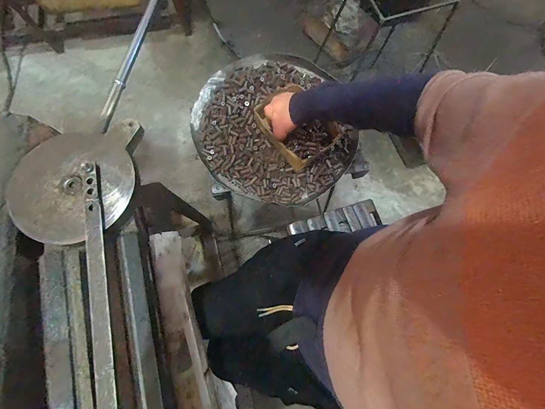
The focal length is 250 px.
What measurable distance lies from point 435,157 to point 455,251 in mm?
129

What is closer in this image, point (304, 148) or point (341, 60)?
point (304, 148)

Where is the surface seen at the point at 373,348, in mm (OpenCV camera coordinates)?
(102, 145, 252)

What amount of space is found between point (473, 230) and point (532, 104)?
104 mm

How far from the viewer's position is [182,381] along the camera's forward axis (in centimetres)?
46.4

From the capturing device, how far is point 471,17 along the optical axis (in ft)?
3.12

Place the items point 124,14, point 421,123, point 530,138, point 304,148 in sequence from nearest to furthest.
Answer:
point 530,138 < point 421,123 < point 304,148 < point 124,14

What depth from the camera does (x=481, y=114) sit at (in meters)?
0.23

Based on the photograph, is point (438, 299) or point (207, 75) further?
point (207, 75)

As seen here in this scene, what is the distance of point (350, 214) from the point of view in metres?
0.68

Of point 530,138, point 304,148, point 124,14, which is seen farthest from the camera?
point 124,14

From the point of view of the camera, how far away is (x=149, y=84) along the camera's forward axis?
1.42 m

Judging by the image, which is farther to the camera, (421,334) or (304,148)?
(304,148)

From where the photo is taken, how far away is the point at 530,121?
0.588 feet

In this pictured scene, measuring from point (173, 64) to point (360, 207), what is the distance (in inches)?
55.37

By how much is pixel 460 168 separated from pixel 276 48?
68.72 inches

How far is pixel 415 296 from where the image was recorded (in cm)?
20.6

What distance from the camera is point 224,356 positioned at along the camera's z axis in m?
0.57

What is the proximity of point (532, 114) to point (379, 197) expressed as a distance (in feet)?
4.02

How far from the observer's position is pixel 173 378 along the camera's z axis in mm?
452

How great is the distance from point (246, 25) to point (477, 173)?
1.78 metres

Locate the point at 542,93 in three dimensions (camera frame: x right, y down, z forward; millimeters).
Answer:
(201, -82, 185)

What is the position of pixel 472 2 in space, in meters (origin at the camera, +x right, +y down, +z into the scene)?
(0.721, -0.727, 0.897)
